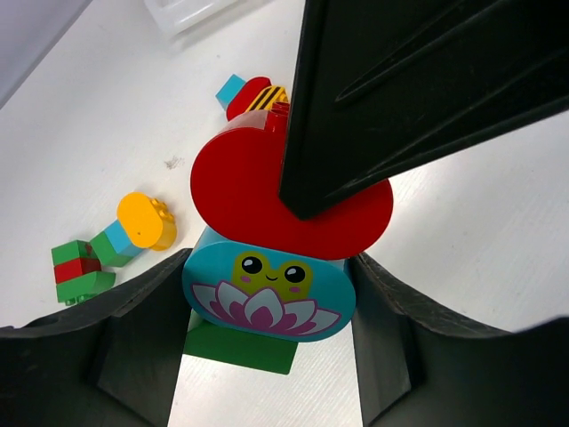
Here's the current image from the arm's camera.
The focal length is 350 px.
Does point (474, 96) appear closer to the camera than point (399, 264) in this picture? Yep.
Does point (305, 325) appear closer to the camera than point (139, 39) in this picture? Yep.
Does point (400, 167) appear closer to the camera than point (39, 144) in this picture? Yep.
